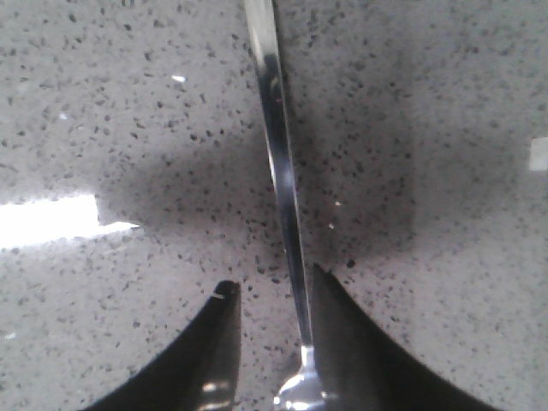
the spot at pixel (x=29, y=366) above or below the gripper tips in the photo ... below
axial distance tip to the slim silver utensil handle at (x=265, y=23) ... 48 millimeters
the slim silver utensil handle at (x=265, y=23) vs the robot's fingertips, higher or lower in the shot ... higher
